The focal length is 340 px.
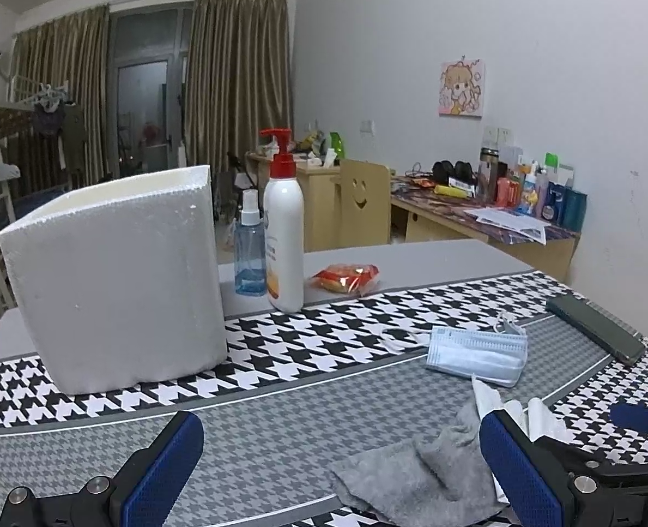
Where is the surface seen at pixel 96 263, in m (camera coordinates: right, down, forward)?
(-0.160, -0.006, 0.198)

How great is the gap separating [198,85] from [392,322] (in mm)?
3627

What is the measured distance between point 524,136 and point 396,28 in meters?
1.183

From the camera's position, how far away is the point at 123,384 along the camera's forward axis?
240mm

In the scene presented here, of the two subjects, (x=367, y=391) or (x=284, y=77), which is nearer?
(x=367, y=391)

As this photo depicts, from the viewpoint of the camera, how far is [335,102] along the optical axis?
260.1 centimetres

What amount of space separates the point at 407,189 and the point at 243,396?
1.088 meters

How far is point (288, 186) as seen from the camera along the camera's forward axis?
1.082ft

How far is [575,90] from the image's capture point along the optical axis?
0.853m

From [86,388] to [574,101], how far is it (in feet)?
4.829

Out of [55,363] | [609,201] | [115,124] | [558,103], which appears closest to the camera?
[55,363]

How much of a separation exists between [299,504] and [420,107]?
6.258ft

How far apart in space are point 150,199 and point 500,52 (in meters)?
1.554

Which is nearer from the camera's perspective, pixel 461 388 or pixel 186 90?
pixel 461 388

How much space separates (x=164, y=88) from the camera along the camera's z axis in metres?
3.045

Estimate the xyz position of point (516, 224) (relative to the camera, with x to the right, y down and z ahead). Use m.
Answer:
(0.554, -0.131, 0.862)

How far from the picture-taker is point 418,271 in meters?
0.489

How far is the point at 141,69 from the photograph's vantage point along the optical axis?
284.9cm

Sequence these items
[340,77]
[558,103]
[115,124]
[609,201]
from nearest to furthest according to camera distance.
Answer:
[609,201] < [558,103] < [340,77] < [115,124]

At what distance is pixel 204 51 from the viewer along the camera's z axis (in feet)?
9.572

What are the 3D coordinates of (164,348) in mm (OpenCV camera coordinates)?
(-129, 64, 243)

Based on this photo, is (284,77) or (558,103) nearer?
(558,103)

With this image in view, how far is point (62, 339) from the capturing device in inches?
8.07
